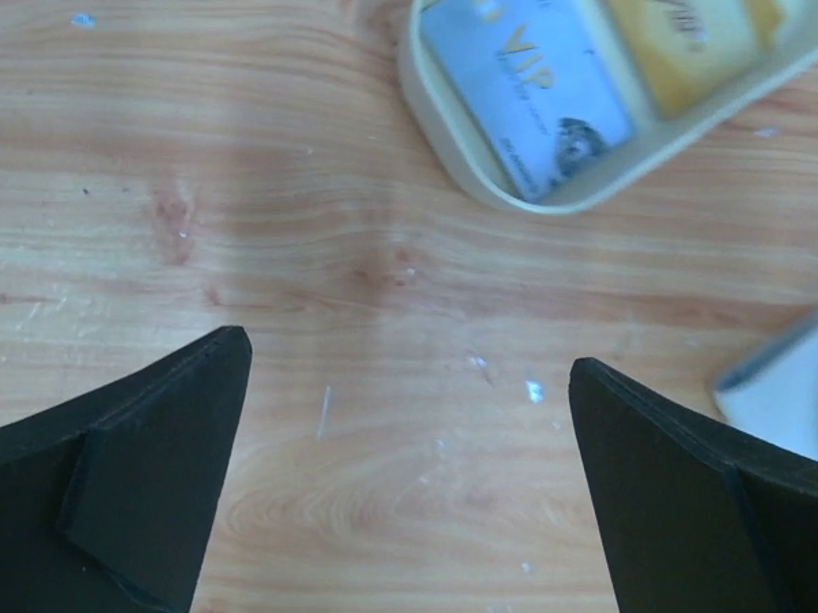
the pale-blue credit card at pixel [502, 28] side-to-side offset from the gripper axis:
4 cm to the right
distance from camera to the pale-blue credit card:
23 cm
